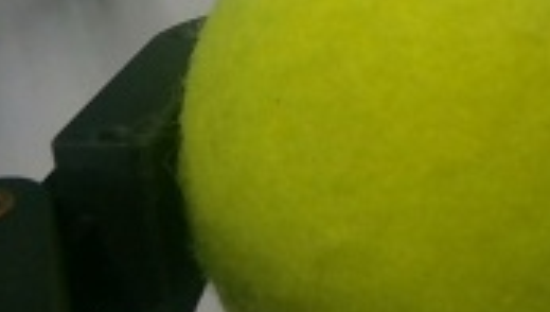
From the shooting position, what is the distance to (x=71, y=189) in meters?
0.08

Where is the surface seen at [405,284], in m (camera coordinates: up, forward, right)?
(-0.011, 0.058, 0.011)

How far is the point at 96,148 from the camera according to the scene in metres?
0.08

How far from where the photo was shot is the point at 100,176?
0.08 metres

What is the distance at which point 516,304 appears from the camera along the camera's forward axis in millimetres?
55

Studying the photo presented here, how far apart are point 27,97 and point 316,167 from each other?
236 mm

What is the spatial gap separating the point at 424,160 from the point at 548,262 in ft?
0.04

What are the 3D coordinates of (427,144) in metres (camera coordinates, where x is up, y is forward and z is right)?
(0.001, 0.056, 0.012)

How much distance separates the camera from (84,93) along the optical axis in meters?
0.27

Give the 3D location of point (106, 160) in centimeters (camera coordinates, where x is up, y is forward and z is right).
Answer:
(0.0, 7.6, -1.7)

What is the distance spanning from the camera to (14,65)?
286 millimetres

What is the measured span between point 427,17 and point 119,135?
0.121ft

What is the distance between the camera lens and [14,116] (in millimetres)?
275

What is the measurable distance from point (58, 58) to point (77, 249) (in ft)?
0.69

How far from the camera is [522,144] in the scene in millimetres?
54

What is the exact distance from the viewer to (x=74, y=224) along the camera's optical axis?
8.0 centimetres

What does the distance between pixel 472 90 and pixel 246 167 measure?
0.072 feet
